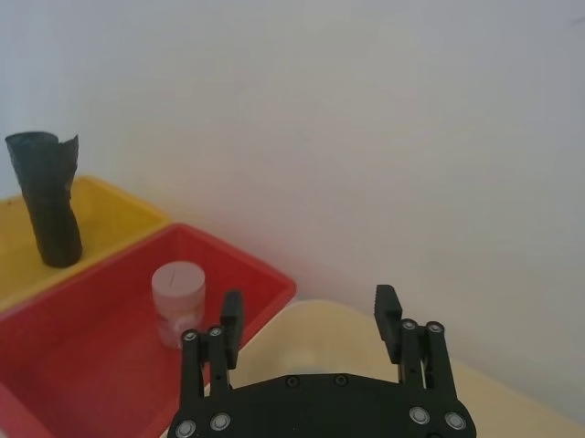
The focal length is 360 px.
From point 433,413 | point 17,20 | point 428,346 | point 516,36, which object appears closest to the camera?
point 433,413

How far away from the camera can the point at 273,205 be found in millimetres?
459

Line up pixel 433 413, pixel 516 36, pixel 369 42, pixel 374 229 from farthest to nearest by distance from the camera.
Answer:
pixel 374 229
pixel 369 42
pixel 516 36
pixel 433 413

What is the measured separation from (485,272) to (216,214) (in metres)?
0.355

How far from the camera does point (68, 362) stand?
1.131ft

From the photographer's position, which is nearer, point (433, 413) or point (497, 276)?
point (433, 413)

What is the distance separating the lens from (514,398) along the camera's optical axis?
29.1 centimetres

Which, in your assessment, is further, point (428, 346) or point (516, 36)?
point (516, 36)

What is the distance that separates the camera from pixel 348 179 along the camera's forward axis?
1.241 feet

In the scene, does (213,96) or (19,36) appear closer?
(213,96)

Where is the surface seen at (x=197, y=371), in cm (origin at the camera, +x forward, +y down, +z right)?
(13.2, 5.7, -3.6)

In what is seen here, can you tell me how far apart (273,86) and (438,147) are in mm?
187

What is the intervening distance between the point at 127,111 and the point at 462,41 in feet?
1.536

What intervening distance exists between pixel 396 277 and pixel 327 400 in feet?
0.981

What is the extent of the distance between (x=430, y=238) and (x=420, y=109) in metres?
0.122

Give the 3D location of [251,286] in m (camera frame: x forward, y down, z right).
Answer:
(0.402, 0.076, -0.047)

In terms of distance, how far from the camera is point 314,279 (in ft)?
1.505

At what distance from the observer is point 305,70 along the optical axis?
0.361m

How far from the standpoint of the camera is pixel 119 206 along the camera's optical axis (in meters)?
0.479

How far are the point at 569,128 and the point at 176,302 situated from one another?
345 mm

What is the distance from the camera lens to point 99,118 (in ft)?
1.893

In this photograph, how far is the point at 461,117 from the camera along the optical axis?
29.3cm

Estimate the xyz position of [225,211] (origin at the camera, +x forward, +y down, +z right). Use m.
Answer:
(0.512, -0.011, -0.098)
